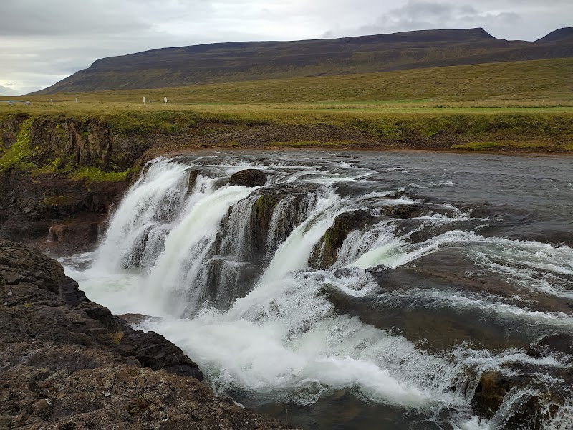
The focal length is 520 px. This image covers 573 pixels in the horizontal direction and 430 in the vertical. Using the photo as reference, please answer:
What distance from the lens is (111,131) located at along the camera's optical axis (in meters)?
42.1

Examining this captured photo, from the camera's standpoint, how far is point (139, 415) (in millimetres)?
7246

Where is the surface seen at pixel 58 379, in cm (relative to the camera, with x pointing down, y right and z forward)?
(259, -360, 816)

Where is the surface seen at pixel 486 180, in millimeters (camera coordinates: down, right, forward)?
(-1623, 9354, 24156)

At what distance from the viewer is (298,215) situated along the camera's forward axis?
65.8 ft

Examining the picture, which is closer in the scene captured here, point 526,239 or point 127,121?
point 526,239

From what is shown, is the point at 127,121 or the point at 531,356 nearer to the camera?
the point at 531,356

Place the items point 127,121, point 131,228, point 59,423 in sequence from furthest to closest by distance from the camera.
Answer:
point 127,121 → point 131,228 → point 59,423

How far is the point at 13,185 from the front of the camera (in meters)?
41.0

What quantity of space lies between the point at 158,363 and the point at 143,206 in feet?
61.6

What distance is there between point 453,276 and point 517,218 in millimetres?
6007

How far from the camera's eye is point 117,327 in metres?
13.2

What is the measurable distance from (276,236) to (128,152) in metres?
23.7

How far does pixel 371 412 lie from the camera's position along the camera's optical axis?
930cm

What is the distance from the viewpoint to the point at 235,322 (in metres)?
14.3

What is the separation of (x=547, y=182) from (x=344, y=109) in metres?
38.5

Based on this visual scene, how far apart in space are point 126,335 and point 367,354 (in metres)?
5.96

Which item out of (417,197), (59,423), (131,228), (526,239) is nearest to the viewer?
(59,423)

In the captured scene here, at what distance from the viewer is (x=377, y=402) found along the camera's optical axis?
953 cm

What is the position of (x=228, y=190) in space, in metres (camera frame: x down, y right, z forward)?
(-1.10, -2.68, 23.73)

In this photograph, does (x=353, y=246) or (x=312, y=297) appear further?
(x=353, y=246)

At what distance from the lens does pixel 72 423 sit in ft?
22.3

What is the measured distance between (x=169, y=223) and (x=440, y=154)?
2028 cm
